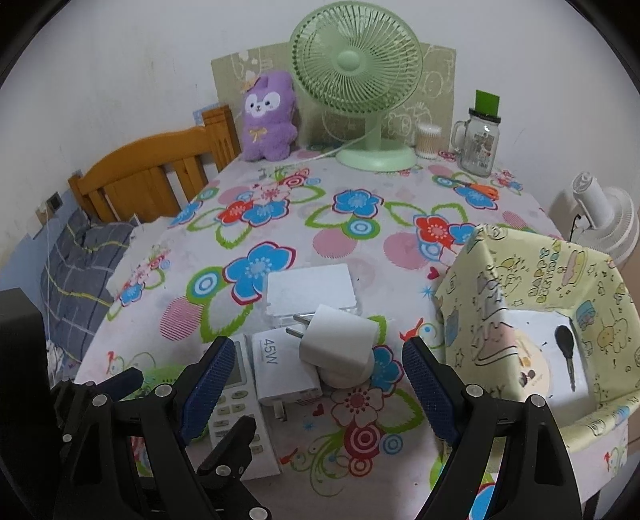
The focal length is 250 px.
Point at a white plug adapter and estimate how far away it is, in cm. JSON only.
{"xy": [338, 346], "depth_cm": 15.5}
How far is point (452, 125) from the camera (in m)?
0.467
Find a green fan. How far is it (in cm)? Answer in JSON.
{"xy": [356, 80], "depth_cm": 28.5}
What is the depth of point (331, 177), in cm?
42.5
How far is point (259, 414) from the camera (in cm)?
15.3
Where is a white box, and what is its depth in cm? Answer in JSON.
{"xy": [310, 290], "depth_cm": 21.5}
